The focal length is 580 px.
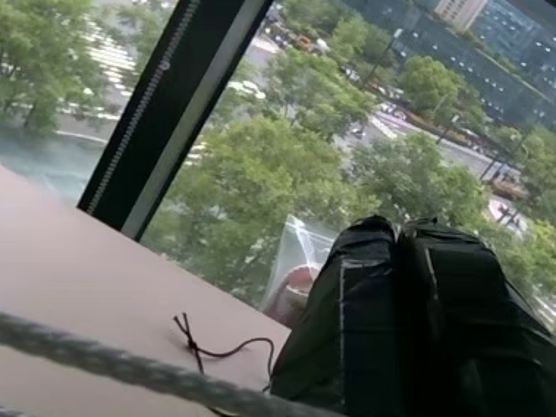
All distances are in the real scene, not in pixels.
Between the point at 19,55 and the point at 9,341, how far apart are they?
1038 millimetres

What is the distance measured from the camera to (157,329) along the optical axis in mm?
544

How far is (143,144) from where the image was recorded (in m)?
0.97

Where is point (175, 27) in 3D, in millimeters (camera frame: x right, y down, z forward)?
(-158, -282, 907)

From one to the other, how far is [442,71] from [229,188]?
399mm

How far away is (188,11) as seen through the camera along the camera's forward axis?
2.936 ft

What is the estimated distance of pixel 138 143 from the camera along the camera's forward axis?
3.198 feet

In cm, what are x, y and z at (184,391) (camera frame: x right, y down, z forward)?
(-1.0, 2.0, 6.4)

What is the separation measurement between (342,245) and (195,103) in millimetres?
893

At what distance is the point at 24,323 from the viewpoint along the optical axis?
0.07 m

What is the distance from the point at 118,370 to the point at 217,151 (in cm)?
93.3

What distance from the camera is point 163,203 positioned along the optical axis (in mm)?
1037

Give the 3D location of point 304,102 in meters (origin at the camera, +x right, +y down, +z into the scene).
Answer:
(0.044, -0.172, 0.934)

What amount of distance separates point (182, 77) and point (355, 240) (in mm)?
885

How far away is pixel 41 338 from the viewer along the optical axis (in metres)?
0.07

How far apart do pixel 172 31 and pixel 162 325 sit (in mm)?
526

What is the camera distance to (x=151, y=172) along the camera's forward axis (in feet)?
3.24

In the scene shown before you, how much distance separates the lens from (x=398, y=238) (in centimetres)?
8.6
